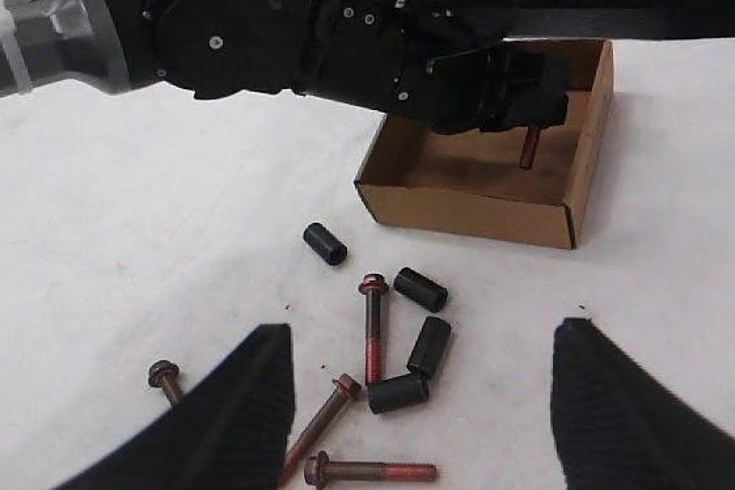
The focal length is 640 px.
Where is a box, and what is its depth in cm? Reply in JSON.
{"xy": [448, 165], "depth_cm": 48.2}
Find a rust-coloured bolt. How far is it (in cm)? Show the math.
Position in the image: (324, 472)
Edge pixels: (304, 470), (436, 470)
Span in pixels = 436 - 304 = 132 px
Real span ~ 7.4 cm
Depth = focal length * real span / span in pixels = 640 * 7.4 / 132 = 35.9 cm
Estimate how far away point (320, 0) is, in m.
0.318
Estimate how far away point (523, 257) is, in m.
0.418
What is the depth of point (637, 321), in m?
0.376
